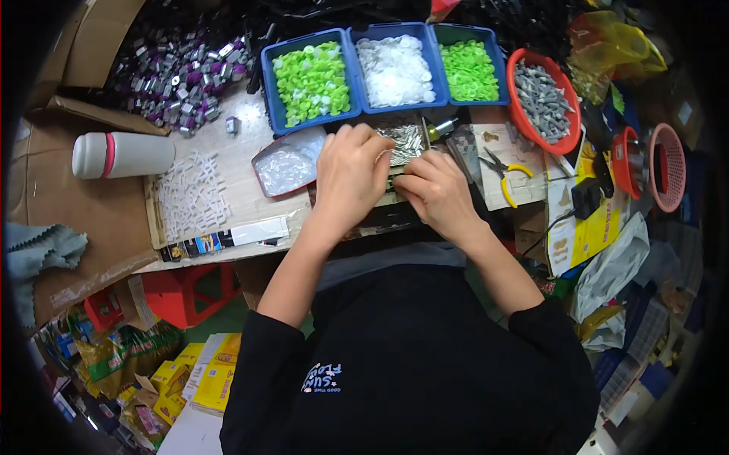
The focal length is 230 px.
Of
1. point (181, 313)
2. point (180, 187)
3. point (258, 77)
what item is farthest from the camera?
point (181, 313)

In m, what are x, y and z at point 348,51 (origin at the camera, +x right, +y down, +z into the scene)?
(-0.021, -0.230, 0.251)

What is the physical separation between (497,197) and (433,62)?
0.802ft

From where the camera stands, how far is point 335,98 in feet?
0.948

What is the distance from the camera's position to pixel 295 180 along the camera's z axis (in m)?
0.334

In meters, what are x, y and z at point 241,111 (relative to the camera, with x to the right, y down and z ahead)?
(-0.199, -0.180, 0.311)

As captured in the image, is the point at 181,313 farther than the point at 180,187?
Yes

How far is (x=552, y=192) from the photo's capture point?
0.348 meters

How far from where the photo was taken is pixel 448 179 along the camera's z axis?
0.804 feet

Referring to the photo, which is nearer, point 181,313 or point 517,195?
point 517,195

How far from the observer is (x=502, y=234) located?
1060mm

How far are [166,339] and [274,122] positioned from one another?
1688mm

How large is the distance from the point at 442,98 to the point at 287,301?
339 mm

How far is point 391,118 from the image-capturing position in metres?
0.312

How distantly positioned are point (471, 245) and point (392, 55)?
11.25 inches

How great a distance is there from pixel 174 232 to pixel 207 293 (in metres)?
0.539

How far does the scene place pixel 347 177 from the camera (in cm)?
22.8

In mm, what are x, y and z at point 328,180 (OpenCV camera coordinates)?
(-36, -43, 237)

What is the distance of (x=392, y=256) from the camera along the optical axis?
44.0 centimetres

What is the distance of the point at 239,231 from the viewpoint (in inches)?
13.53

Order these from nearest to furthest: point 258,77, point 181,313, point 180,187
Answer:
point 258,77 → point 180,187 → point 181,313

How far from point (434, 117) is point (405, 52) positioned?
11.3 cm
